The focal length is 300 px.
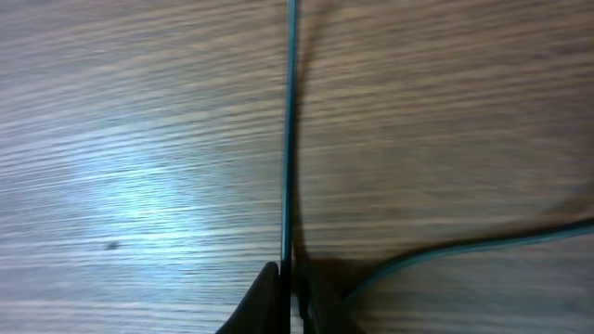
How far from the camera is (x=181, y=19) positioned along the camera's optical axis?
0.373ft

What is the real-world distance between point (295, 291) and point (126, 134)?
86 millimetres

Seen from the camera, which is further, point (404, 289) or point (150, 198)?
point (150, 198)

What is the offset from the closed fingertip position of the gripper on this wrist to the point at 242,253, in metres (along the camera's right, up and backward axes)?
(-0.017, 0.005, -0.008)

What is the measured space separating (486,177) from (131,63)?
0.432 feet

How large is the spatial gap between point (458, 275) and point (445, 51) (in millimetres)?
67

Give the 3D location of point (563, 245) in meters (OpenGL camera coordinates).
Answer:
(0.074, -0.022, -0.082)

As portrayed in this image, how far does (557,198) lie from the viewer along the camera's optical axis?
0.083 meters

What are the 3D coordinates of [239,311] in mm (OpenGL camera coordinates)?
(-11, -31, -63)

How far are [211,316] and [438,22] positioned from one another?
0.401ft

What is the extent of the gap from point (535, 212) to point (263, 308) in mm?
79

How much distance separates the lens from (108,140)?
118mm

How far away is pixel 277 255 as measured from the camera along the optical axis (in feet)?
0.329

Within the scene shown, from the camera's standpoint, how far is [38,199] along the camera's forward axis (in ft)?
0.406

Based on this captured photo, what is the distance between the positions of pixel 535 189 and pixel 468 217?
0.76 inches

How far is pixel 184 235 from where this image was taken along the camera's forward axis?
0.108 m

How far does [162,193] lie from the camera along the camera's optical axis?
0.111m

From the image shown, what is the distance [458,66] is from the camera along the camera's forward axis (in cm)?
9.1

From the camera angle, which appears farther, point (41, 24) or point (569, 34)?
point (41, 24)

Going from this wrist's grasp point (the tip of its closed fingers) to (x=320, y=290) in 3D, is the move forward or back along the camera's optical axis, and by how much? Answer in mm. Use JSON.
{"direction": "back", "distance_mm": 22}

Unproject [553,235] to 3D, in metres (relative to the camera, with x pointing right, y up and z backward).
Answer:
(0.072, -0.019, -0.082)

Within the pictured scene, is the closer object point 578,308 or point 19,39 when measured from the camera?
point 578,308

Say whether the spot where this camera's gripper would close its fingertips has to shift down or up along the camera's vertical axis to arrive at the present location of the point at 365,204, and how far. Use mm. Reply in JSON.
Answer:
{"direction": "up", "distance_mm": 23}

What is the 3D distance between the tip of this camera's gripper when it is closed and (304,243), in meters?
0.011

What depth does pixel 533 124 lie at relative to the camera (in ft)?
0.281
